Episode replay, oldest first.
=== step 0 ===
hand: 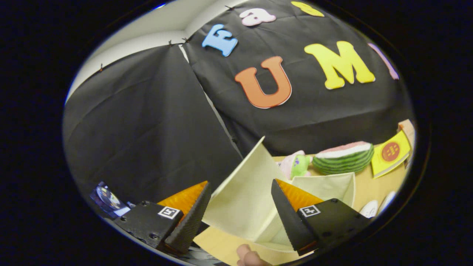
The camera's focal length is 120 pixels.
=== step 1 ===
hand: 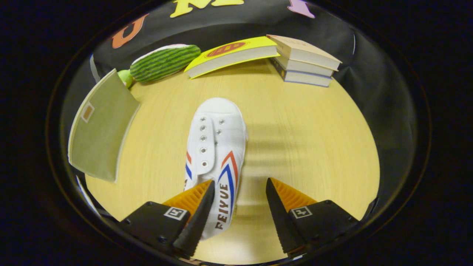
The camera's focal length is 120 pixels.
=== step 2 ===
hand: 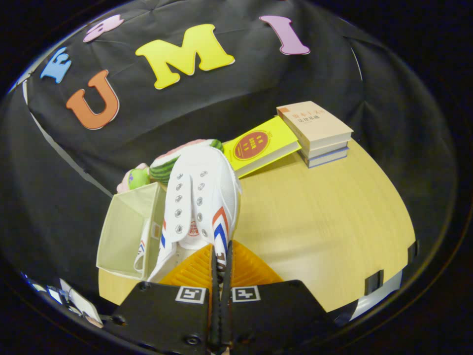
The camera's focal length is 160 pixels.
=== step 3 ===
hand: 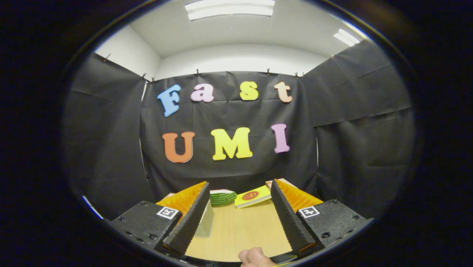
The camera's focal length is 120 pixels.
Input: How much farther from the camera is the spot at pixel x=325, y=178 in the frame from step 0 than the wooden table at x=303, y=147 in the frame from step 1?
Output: 0.059m.
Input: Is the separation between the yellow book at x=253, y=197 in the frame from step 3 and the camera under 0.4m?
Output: Nope.
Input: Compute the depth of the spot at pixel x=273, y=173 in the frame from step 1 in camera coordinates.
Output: 0.168m.
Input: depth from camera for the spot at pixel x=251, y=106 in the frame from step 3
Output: 1.118m.
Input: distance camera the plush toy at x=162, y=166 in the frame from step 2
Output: 0.478m.
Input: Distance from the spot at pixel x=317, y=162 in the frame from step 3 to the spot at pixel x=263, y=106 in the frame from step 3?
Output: 0.904m.
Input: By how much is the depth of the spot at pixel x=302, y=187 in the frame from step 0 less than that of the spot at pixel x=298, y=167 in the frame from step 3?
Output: 0.744m.
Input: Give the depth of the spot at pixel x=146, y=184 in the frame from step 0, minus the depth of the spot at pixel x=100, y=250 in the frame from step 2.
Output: 0.233m.
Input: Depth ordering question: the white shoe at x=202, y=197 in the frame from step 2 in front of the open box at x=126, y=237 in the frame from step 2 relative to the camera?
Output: Yep.
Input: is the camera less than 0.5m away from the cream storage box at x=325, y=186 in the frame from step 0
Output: Yep.
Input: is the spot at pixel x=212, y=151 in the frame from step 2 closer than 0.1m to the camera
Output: Nope.
